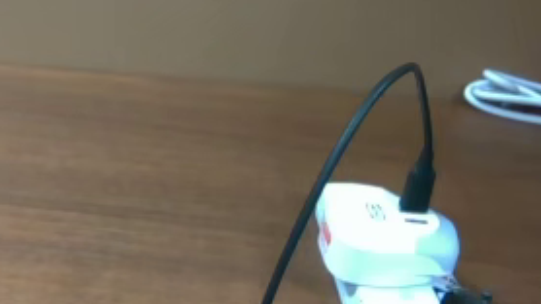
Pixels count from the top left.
From the viewpoint of this photo, the socket at (x=390, y=264) is 14 inches away.
The photo places point (x=61, y=145) at a depth of 19 inches.
The vector from the socket at (x=390, y=264) to point (x=514, y=75) has a length of 16 inches.
The range from the camera to point (x=378, y=67) is 27 inches.
Point (x=514, y=75) sits deeper in the scene than point (x=109, y=114), by 6 inches.
